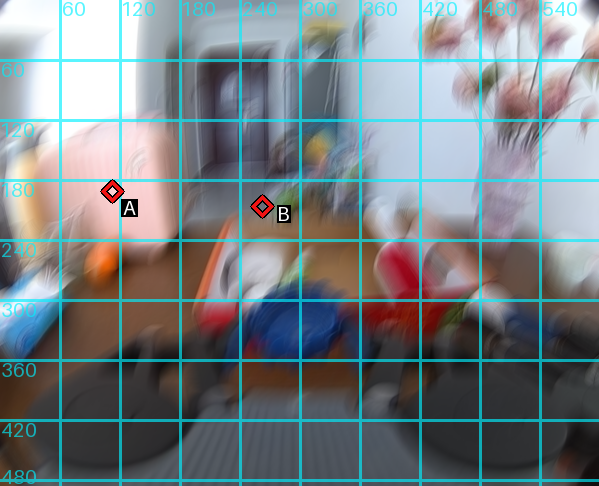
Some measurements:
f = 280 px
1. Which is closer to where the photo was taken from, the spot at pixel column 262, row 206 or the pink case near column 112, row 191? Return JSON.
{"estimate": "pink case near column 112, row 191"}
